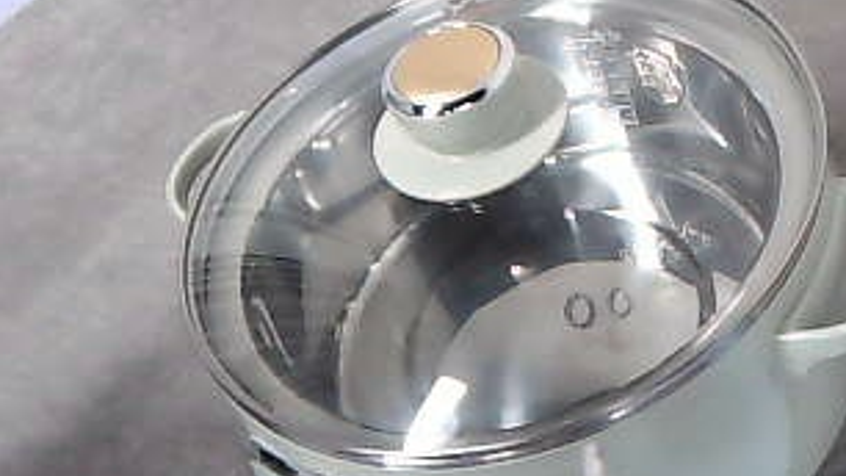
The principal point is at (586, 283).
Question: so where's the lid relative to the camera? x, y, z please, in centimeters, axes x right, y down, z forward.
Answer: (-6.5, -0.4, 54.4)

